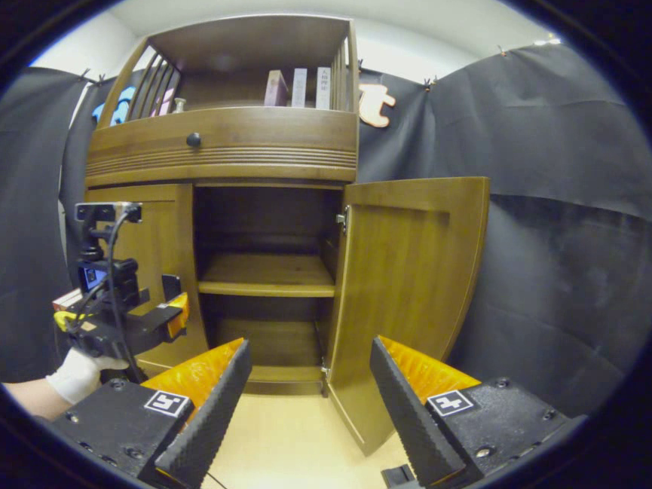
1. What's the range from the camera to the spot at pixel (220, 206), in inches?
27.9 inches
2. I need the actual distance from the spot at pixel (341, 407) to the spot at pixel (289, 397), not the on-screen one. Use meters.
0.183 meters
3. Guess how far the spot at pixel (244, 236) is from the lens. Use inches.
29.6 inches
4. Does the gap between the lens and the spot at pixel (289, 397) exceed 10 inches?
yes
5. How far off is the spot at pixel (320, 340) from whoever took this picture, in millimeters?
640 millimeters
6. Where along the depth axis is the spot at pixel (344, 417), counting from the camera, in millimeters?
419 millimeters
